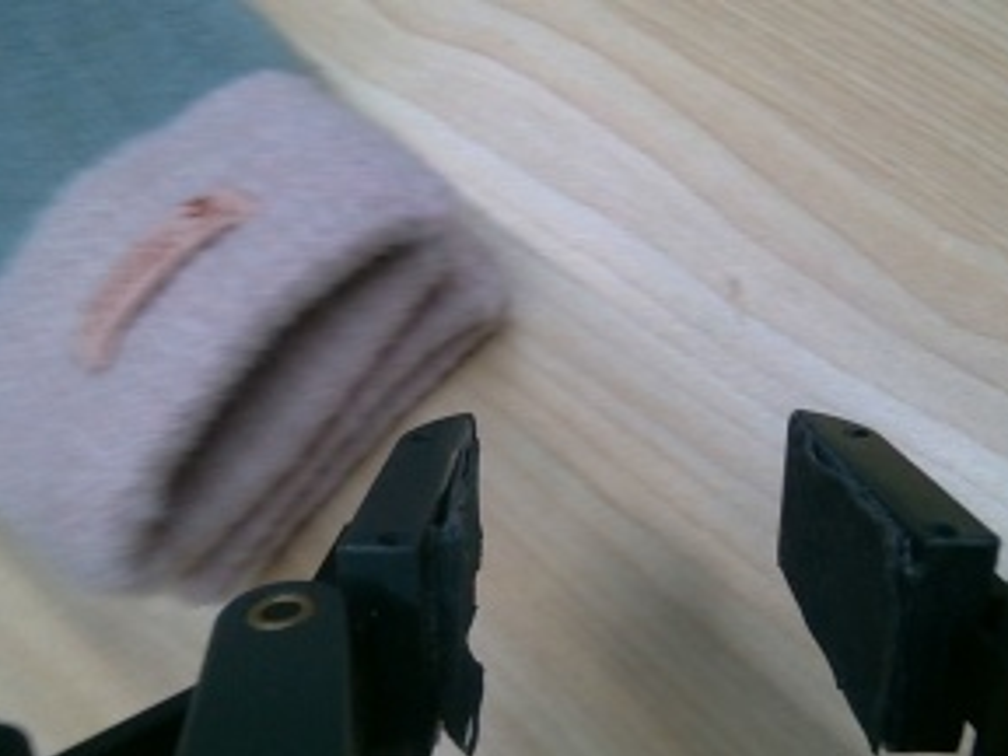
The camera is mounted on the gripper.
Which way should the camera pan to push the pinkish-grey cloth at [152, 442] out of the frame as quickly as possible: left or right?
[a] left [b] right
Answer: [b]
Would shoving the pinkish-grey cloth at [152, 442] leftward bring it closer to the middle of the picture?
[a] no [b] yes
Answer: [a]
